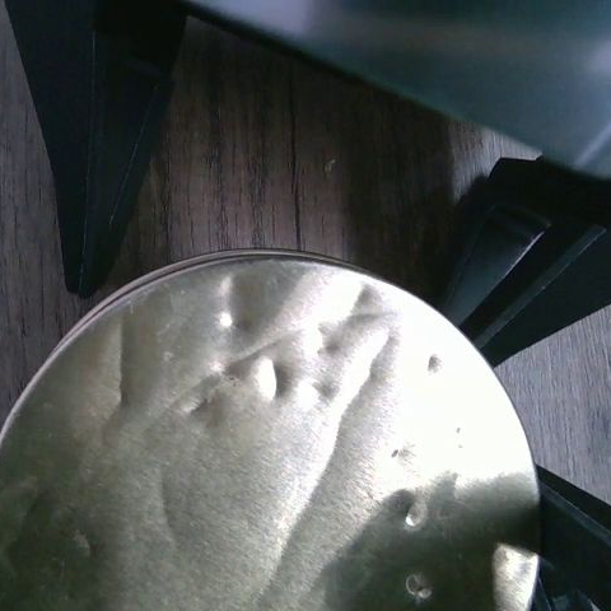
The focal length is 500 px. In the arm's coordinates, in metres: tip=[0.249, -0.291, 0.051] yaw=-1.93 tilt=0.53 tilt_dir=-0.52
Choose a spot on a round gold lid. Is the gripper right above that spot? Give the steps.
Round gold lid: at (262, 432)
Going straight down, the gripper lands at: (269, 491)
Offset right in the image ≈ -0.003 m
Offset up in the image ≈ 0.015 m
Image right, in the arm's axes = (cos(yaw), sin(yaw)) = (cos(-1.93), sin(-1.93)) = (-0.352, -0.936)
Image up, in the arm's axes = (-sin(yaw), cos(yaw)) = (0.936, -0.352)
Move = offset right × image right + offset up × image up = -0.003 × (-0.352, -0.936) + 0.015 × (0.936, -0.352) = (0.015, -0.002) m
Target = tip + move = (0.249, -0.291) + (0.015, -0.002) = (0.264, -0.293) m
Length of the move = √(0.015² + (-0.002)²) = 0.015 m
Lined up (within 0.02 m)? 0.015 < 0.02, so yes
